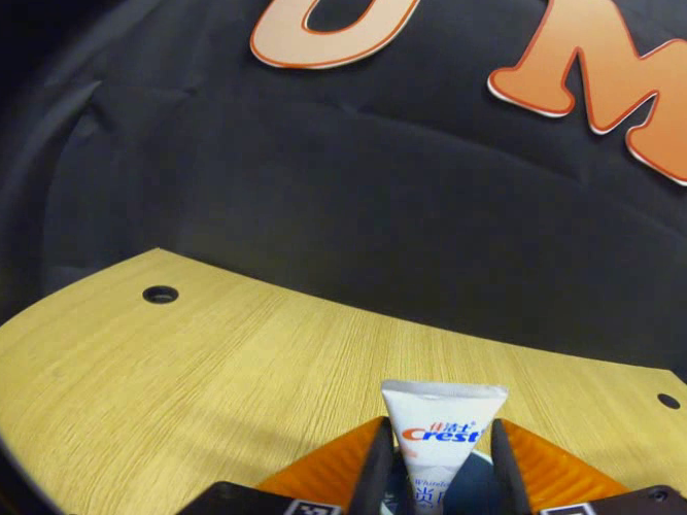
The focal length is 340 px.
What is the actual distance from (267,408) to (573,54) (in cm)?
65.9

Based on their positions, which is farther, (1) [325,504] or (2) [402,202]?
(2) [402,202]

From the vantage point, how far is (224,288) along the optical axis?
550 mm

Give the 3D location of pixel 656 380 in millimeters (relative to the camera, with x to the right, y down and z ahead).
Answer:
(602, 279, 385)

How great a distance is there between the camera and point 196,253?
0.63m

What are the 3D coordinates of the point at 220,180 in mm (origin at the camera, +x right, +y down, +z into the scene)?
(-229, -155, 556)

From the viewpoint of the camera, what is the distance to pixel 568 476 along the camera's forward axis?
0.07 m

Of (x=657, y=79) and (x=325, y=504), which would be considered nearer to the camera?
(x=325, y=504)

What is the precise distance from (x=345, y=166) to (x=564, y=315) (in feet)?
1.52

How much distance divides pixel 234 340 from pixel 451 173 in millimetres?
399

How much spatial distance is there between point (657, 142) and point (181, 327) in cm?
76.4

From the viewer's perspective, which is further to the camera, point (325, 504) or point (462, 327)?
point (462, 327)

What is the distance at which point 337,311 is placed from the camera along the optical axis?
1.798ft

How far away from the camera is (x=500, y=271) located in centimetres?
47.1

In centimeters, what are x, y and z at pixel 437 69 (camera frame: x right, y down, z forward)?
(11.1, -31.5, 39.6)

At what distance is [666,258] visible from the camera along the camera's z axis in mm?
351

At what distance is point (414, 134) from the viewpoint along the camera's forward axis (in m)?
0.44

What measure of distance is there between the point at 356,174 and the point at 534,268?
0.32m

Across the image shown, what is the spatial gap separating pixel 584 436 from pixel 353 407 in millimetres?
299

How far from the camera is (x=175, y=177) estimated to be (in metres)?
0.58

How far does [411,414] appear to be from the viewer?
0.343 feet
